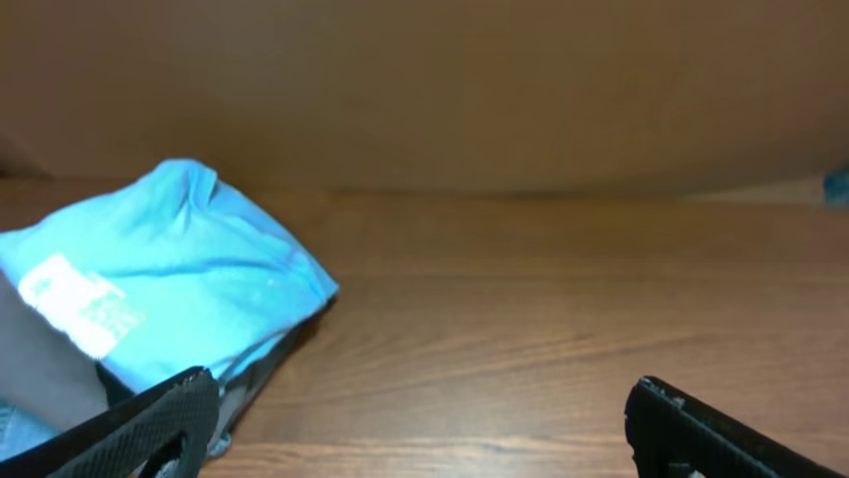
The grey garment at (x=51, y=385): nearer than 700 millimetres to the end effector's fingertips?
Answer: yes
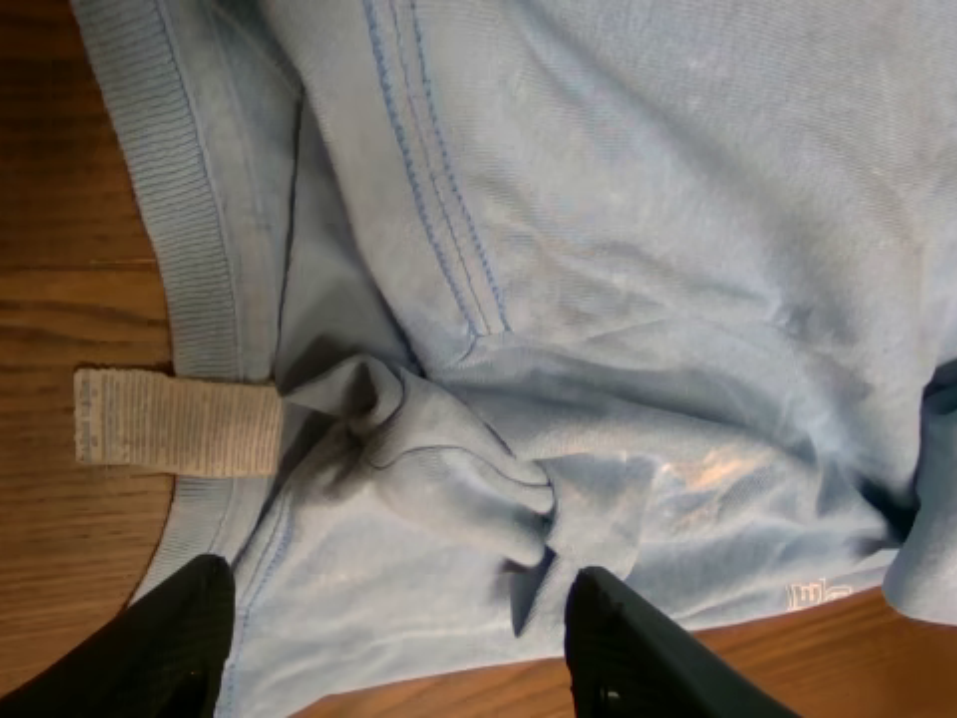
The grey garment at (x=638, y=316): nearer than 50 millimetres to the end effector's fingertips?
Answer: no
